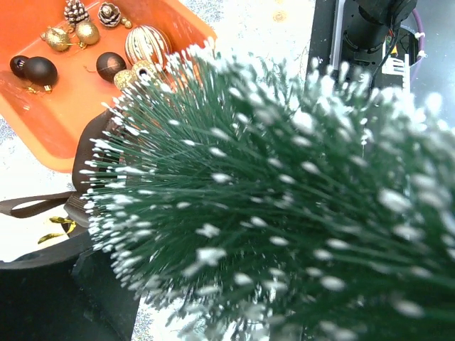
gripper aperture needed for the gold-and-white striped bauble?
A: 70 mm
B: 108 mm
A: 70 mm
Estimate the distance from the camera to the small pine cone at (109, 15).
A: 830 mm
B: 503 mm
B: 503 mm
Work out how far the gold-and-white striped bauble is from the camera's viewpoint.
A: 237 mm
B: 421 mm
B: 421 mm
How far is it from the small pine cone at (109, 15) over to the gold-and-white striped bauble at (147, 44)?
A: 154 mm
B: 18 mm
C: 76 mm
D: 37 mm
A: 154 mm
